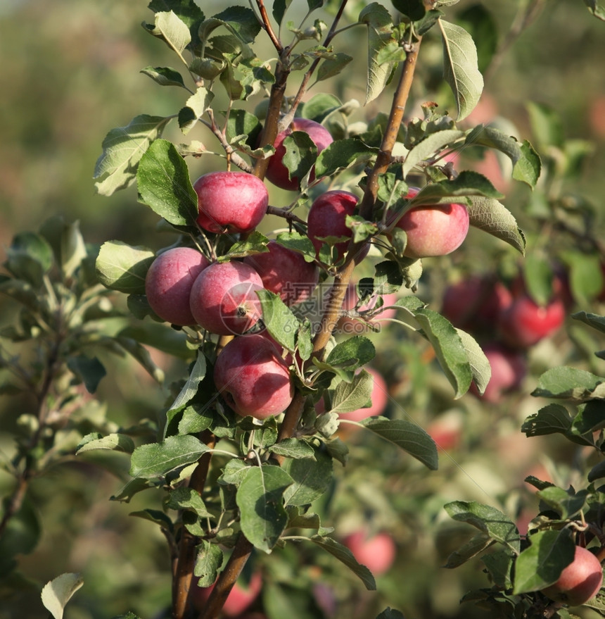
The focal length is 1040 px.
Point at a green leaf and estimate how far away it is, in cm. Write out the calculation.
Position in the image: (461, 67)
Opposite edges: (452, 24), (470, 113)
Size in the image = √((470 − 452)² + (113 − 24)²) = 91 px
True size ≈ 7.5 cm
Distance = focal length × true size ÷ size in the image = 1040 × 7.5 ÷ 91 = 85.7 cm
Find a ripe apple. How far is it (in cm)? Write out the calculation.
Position in the image: (253, 377)
Opposite edges: (231, 341), (277, 414)
Size in the image = √((277 − 231)² + (414 − 341)²) = 86 px
True size ≈ 7.1 cm
Distance = focal length × true size ÷ size in the image = 1040 × 7.1 ÷ 86 = 85.9 cm
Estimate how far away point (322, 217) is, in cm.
86.6
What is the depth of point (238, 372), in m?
0.842
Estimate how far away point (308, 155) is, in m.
0.888
